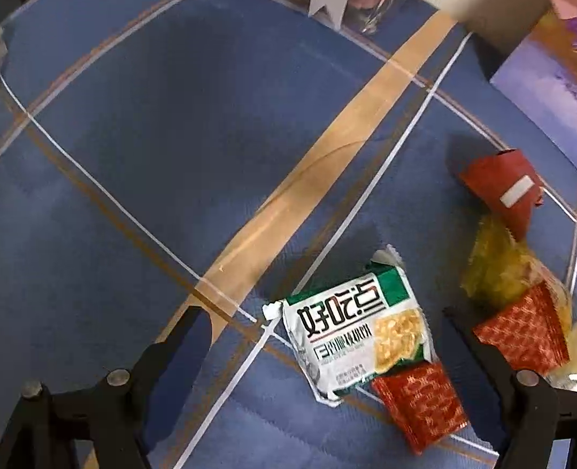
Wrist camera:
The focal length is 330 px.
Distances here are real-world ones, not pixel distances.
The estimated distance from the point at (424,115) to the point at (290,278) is 6.5 inches.
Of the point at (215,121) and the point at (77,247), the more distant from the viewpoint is the point at (215,121).
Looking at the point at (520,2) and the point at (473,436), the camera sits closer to the point at (473,436).
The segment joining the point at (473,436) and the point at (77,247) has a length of 10.9 inches.
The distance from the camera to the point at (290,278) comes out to 7.1 inches.
